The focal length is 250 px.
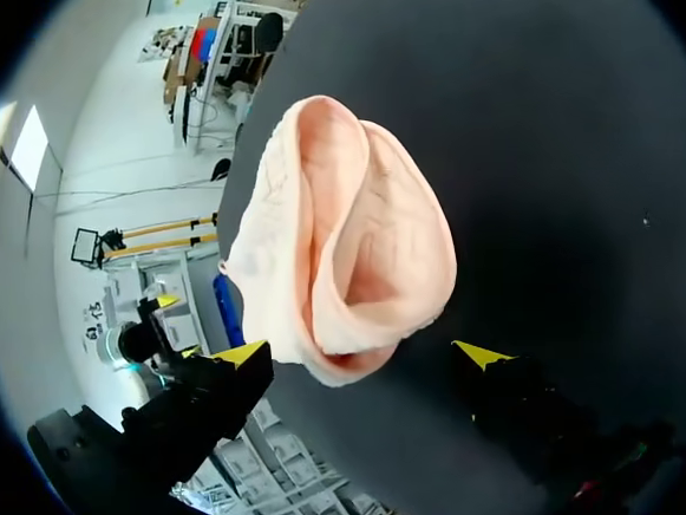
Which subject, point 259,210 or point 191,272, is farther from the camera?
point 191,272

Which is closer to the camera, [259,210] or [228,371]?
[228,371]

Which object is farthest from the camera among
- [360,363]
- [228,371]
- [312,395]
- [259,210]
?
[312,395]

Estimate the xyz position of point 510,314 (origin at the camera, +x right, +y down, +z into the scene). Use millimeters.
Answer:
(74, 26, 90)

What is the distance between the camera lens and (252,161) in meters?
0.337

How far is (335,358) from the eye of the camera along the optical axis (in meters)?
0.109

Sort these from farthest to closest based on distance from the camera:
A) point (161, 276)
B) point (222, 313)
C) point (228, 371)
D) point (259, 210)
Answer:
point (222, 313), point (161, 276), point (259, 210), point (228, 371)

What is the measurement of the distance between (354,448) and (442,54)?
1.302 ft

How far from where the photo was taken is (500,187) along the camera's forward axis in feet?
0.278

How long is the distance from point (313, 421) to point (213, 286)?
6.411 ft

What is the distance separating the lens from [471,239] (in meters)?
0.101

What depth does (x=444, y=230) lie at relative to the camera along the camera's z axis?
0.104 meters

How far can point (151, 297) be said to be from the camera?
4.521ft

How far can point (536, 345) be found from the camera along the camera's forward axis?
0.080 metres

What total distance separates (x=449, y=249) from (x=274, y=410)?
0.848 meters

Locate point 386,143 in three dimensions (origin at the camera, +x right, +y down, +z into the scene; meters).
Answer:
(0.021, -0.056, 0.112)

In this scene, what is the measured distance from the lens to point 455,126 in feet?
0.311

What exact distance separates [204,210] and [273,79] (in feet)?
7.530

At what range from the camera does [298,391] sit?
386 millimetres

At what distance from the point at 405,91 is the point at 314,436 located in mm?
540

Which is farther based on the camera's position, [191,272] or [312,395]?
[191,272]

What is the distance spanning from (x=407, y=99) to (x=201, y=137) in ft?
7.954

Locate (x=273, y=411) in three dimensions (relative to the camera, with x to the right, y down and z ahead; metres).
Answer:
(-0.255, 0.537, 0.729)
